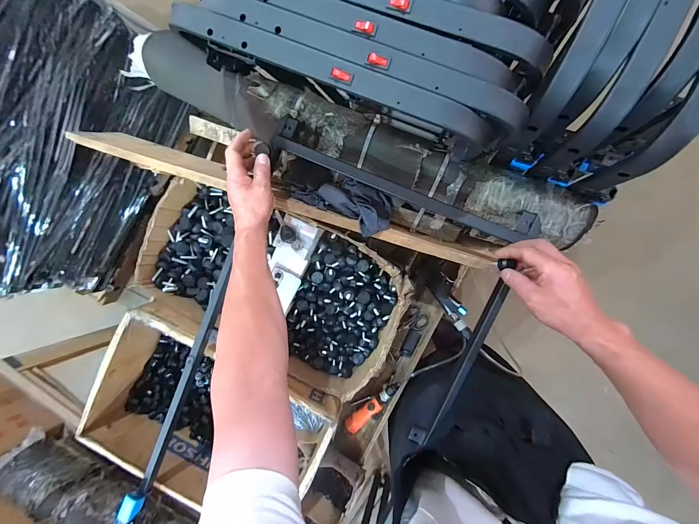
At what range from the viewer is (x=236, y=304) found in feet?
1.443

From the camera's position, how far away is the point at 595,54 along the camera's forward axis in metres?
0.332

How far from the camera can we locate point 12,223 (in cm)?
98.3

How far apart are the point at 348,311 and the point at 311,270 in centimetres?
13.3

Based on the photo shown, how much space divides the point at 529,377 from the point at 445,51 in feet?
5.147

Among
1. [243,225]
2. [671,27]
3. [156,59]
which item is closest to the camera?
[671,27]

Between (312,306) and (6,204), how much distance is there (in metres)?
1.035

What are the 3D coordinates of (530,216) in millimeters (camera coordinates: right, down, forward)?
(301, -75, 501)

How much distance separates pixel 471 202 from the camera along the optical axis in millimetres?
539

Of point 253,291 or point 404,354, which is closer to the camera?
point 253,291

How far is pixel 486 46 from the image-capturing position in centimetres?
35.2

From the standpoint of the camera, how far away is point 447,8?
0.350 m

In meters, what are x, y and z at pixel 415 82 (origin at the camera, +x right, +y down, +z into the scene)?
(0.079, -0.213, 0.357)

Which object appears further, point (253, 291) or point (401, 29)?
point (253, 291)

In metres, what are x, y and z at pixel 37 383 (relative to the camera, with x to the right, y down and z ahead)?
(-1.025, 0.399, 0.990)

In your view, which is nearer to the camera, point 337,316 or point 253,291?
point 253,291

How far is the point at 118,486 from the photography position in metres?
0.777

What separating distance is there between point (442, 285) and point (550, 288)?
0.338 meters

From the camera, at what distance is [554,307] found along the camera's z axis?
15.48 inches

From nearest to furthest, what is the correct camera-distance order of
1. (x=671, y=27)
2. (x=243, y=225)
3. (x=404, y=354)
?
1. (x=671, y=27)
2. (x=243, y=225)
3. (x=404, y=354)

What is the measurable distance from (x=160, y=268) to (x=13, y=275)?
783 millimetres

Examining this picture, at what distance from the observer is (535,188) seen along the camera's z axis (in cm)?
52.4

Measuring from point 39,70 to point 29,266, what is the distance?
68.3 cm
